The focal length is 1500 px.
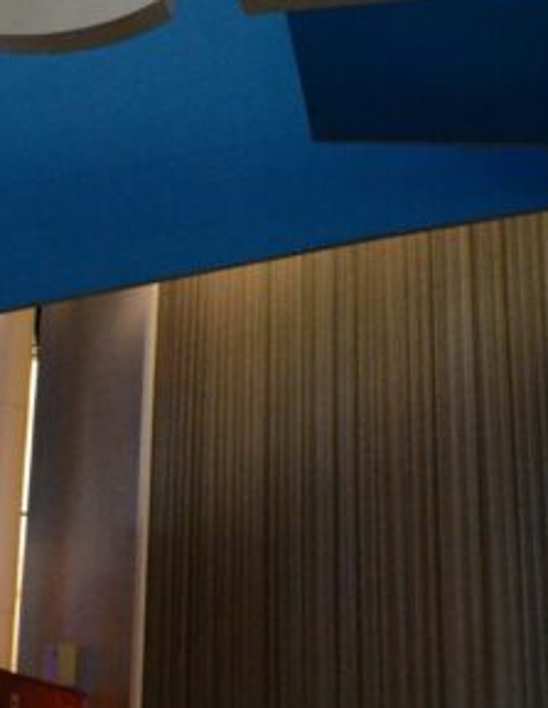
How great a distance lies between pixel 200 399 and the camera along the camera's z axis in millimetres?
12470

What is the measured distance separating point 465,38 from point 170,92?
1.91 meters

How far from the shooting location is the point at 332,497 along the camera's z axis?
36.1 feet

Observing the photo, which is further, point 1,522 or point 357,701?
point 1,522

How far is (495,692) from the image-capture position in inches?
375

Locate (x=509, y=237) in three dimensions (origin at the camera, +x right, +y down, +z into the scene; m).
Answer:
(1.62, -0.80, 10.22)

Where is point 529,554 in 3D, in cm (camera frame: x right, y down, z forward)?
(163, 128, 951)

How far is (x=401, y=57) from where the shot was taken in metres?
4.92

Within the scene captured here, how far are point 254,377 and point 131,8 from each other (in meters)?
8.86

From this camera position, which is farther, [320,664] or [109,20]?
[320,664]

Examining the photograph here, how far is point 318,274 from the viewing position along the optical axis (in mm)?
11696

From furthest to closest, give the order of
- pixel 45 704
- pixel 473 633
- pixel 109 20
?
pixel 45 704 > pixel 473 633 > pixel 109 20

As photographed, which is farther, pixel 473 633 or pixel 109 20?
pixel 473 633

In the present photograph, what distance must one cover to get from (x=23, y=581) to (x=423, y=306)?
5420mm

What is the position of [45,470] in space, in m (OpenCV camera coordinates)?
(-2.15, 1.11, 14.54)

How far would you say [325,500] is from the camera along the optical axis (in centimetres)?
1106

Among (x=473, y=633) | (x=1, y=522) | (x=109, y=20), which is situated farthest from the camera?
(x=1, y=522)

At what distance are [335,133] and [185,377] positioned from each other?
7874 millimetres

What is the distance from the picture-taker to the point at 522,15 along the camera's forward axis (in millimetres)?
4882

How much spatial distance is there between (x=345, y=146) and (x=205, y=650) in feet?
19.9

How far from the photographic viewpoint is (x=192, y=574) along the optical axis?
1197cm

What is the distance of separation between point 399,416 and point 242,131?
14.7ft

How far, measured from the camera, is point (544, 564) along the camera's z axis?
30.8 feet
